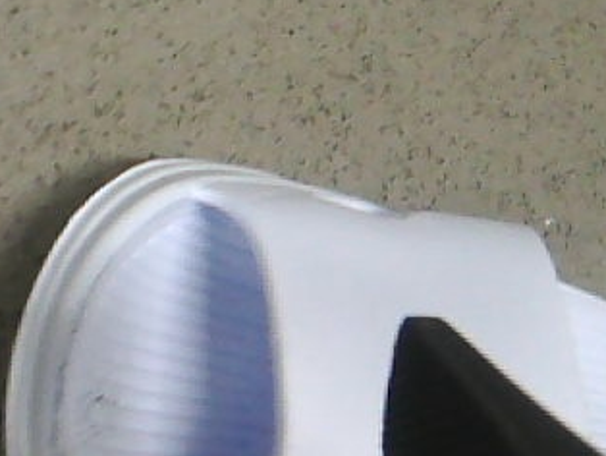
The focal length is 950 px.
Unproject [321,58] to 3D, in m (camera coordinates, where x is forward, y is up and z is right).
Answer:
(0.284, 0.050, 0.006)

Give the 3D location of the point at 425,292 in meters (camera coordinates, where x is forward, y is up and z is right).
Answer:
(0.220, -0.014, 0.027)

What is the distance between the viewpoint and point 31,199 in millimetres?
210

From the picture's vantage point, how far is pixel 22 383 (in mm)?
171

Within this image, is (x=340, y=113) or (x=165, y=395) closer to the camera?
(x=165, y=395)

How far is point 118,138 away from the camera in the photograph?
0.752 feet

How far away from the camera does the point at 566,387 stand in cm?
24.0

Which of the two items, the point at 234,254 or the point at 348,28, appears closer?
the point at 234,254

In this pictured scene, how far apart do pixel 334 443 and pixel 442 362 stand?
9.6 cm

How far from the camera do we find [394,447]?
11.7cm

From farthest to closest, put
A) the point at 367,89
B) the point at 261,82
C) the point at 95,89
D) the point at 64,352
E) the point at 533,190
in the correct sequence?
the point at 533,190 > the point at 367,89 > the point at 261,82 > the point at 95,89 > the point at 64,352

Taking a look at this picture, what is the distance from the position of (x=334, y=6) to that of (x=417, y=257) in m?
0.10

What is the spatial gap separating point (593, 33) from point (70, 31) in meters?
0.24

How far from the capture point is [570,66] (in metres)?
0.38

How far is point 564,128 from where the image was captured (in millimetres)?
365

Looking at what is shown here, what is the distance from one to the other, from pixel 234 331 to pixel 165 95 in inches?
2.64

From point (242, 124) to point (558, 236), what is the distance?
13.9cm

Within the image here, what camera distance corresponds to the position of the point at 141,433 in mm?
195

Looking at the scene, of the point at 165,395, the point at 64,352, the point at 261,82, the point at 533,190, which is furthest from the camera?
the point at 533,190

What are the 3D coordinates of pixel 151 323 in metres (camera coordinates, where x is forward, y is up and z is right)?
(0.201, -0.020, -0.032)

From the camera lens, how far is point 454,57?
328mm

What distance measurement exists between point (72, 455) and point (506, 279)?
0.11 m

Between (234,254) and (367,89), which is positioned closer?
(234,254)
